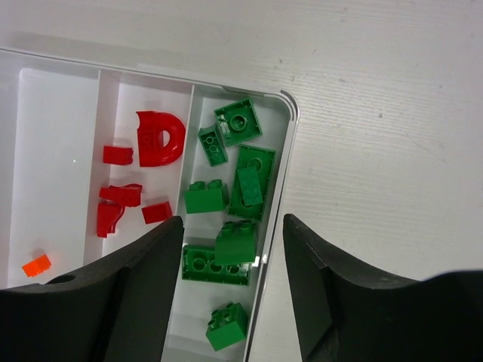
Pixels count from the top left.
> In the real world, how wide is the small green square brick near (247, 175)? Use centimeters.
1.6 cm
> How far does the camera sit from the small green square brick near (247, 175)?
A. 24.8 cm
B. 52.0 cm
A.
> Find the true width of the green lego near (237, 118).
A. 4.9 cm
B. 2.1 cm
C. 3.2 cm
C.
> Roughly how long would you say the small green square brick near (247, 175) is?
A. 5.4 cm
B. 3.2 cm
B.
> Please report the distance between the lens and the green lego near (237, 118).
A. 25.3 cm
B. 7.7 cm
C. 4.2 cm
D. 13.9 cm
A.
